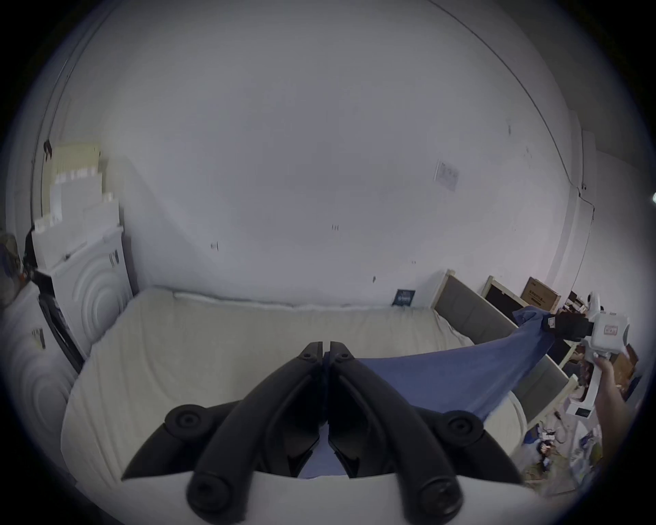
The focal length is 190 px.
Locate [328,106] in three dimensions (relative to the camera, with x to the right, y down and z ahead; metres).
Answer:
(0.000, -0.790, 0.771)

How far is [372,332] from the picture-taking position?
3.298 feet

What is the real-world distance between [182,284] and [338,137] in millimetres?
1225

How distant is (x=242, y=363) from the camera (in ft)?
2.082

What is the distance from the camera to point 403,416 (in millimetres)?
47

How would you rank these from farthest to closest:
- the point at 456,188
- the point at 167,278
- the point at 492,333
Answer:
the point at 456,188 > the point at 167,278 > the point at 492,333

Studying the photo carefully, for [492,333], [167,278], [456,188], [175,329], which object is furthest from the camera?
[456,188]

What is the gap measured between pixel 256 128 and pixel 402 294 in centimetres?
139.9

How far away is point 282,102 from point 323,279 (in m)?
1.005

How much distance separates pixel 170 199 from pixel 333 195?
0.894 meters

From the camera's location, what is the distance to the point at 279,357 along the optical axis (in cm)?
71.6

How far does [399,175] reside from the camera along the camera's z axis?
999 mm

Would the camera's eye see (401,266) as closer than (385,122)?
No

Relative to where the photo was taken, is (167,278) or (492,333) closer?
(492,333)

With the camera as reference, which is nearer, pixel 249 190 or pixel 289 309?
pixel 249 190

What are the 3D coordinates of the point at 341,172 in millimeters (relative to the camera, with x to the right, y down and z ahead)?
(66, -472, 931)

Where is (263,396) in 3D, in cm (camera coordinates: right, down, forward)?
(-2.4, 4.9, 5.8)

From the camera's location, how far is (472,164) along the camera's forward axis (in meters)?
1.061

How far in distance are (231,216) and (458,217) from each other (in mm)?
1504

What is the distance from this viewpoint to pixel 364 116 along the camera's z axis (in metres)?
0.824

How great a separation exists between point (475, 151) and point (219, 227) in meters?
1.814

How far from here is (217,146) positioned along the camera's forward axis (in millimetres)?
740

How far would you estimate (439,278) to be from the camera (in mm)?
1388
